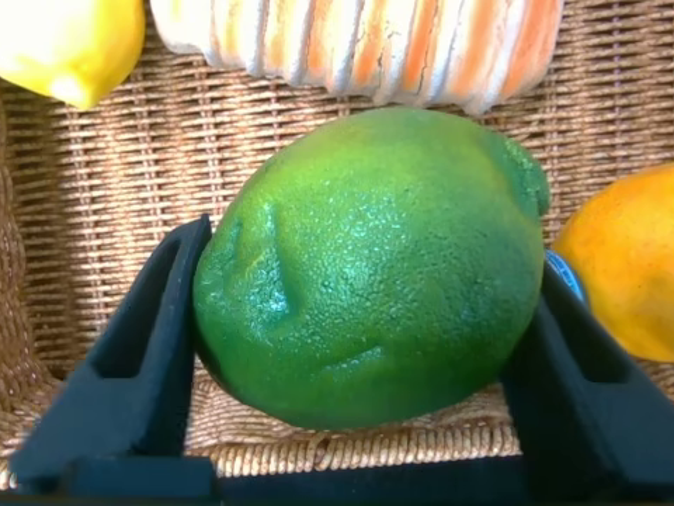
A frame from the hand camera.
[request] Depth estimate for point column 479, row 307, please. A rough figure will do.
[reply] 80 millimetres
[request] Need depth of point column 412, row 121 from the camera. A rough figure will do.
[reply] 91 millimetres
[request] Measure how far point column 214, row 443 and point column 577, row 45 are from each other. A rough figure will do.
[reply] 210 millimetres
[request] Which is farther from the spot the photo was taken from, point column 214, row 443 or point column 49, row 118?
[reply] point column 49, row 118
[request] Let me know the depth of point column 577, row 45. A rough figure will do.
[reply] 195 millimetres
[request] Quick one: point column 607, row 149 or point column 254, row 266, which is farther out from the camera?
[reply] point column 607, row 149
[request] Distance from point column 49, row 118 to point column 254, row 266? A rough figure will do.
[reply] 166 millimetres
